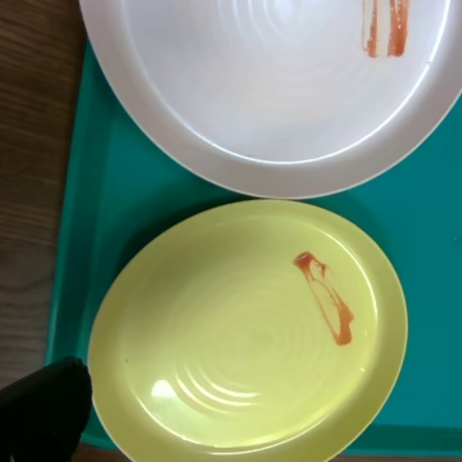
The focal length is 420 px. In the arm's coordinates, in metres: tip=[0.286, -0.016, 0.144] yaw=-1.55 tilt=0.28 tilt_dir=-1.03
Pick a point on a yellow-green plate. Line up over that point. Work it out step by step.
Yellow-green plate: at (247, 345)
Where the gripper would land: (225, 215)
Offset right in the image ≈ 0.011 m
Offset up in the image ≈ -0.087 m
Image right, in the arm's axes = (cos(yaw), sin(yaw)) = (cos(-1.55), sin(-1.55)) = (0.021, -1.000)
Image up, in the arm's axes = (-sin(yaw), cos(yaw)) = (1.000, 0.021)
Move = offset right * image right + offset up * image up = 0.011 * (0.021, -1.000) + (-0.087) * (1.000, 0.021) = (-0.087, -0.013) m
Target = tip + move = (0.286, -0.016) + (-0.087, -0.013) = (0.199, -0.029) m
Distance to move = sqrt((-0.087)^2 + (-0.013)^2) = 0.088 m
Lined up before the move (within 0.02 m)? 0.088 >= 0.02, so no
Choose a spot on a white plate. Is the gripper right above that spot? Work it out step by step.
White plate: at (253, 87)
Where the gripper would land: (225, 215)
Offset right in the image ≈ 0.016 m
Offset up in the image ≈ 0.066 m
Image right, in the arm's axes = (cos(yaw), sin(yaw)) = (cos(-1.55), sin(-1.55)) = (0.021, -1.000)
Image up, in the arm's axes = (-sin(yaw), cos(yaw)) = (1.000, 0.021)
Move = offset right * image right + offset up * image up = 0.016 * (0.021, -1.000) + 0.066 * (1.000, 0.021) = (0.066, -0.015) m
Target = tip + move = (0.286, -0.016) + (0.066, -0.015) = (0.352, -0.031) m
Distance to move = sqrt(0.066^2 + (-0.015)^2) = 0.068 m
Lined up (within 0.02 m)? 0.068 >= 0.02, so no
